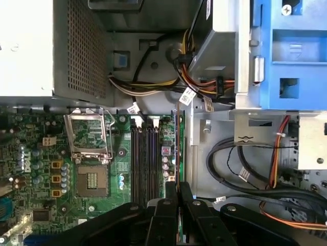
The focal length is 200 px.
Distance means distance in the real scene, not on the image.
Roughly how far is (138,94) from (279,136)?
17.0 centimetres

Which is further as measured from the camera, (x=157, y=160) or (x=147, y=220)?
(x=157, y=160)

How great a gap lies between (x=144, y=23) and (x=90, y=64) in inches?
3.96

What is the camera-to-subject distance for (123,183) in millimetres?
260

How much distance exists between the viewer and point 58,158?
0.26 metres

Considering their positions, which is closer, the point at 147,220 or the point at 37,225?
the point at 147,220

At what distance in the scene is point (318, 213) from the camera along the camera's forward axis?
215 millimetres

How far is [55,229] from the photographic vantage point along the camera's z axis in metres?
0.26

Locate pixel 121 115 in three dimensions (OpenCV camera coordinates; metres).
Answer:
(-0.054, -0.013, 0.259)

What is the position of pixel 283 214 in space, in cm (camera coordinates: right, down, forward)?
(16.8, 12.5, 28.0)

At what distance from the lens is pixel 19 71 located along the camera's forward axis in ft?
0.38

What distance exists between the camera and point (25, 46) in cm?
11.4

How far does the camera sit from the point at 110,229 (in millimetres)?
90

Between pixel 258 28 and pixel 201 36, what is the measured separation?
0.05 metres

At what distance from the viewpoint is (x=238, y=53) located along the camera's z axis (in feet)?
0.37

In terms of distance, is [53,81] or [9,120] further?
[9,120]

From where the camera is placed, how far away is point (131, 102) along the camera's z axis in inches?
10.56

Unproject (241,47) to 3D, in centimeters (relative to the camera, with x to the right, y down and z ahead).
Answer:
(4.3, -4.3, 11.0)

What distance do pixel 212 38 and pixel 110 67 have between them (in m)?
0.16

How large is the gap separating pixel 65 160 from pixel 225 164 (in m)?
0.21

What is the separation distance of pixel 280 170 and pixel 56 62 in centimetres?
29.5
